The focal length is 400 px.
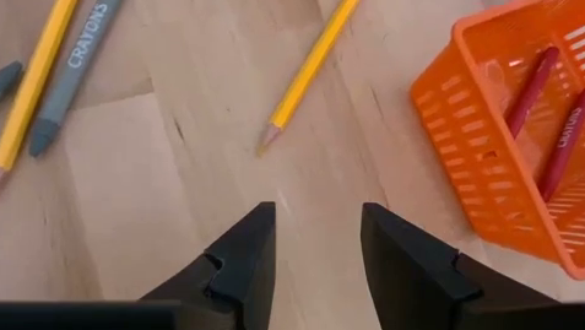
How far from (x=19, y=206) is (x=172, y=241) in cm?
5.9

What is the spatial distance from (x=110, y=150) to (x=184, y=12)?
0.073m

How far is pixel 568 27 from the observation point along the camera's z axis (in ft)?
0.797

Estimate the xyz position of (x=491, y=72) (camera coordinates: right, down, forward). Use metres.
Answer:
(0.117, -0.054, 0.233)

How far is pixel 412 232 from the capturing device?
0.285 ft

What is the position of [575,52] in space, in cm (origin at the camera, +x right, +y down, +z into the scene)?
(17.8, -7.1, 24.8)

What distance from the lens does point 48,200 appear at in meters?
0.154

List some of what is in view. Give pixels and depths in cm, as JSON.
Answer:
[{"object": "bin", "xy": [559, 122], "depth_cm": 24.4}]

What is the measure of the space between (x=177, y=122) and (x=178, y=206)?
3.7 centimetres

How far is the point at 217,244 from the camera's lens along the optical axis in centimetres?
7.9

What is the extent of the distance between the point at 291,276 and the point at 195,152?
69 mm

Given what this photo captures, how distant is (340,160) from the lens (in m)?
0.195

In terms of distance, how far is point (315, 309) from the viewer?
7.02 inches

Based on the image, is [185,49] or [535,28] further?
[535,28]

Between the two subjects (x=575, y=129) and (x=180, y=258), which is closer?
(x=180, y=258)

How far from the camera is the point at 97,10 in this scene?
0.167m

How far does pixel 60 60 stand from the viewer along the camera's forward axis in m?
0.165

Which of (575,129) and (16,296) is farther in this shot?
(575,129)
